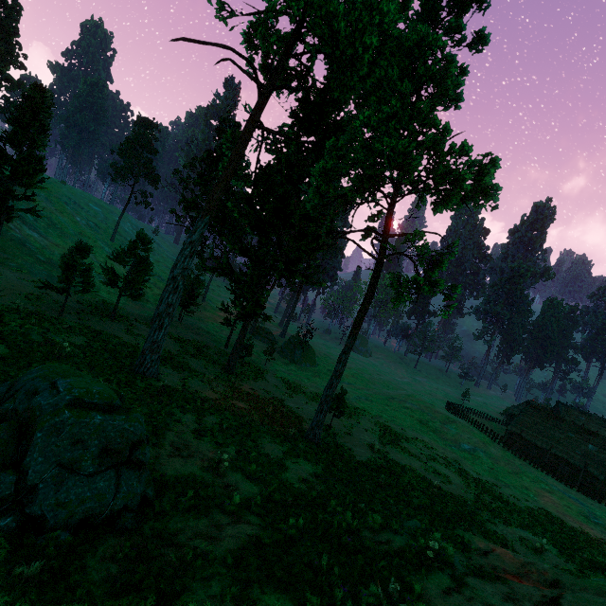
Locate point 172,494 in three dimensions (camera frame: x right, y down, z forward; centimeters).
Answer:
(-383, 564, 891)

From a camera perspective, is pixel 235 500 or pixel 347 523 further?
pixel 347 523

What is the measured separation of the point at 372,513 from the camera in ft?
41.9

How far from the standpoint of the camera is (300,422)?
76.5ft

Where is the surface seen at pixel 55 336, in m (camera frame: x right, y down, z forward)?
(-14.75, 2.00, 18.05)

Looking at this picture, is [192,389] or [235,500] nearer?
[235,500]

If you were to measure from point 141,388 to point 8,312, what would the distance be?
35.4 feet

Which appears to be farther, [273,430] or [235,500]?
[273,430]

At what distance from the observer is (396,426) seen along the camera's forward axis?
35.4 metres

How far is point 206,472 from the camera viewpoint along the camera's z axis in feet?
35.7

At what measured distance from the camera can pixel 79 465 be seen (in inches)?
269

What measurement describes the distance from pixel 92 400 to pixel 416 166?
48.6ft

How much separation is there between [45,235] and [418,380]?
77975 mm

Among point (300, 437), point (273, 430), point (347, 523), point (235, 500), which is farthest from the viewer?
point (300, 437)

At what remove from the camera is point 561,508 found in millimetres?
29062

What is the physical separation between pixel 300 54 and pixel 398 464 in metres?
30.3

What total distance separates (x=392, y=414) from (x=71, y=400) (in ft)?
129

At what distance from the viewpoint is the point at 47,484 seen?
638 centimetres

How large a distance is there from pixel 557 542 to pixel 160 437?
909 inches

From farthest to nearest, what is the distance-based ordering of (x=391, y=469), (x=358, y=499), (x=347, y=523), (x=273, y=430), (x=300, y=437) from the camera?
1. (x=391, y=469)
2. (x=300, y=437)
3. (x=273, y=430)
4. (x=358, y=499)
5. (x=347, y=523)

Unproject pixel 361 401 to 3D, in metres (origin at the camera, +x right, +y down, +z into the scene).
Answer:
(7.81, 13.14, 40.62)

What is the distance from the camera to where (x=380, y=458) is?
2294cm

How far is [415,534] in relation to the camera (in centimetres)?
1116
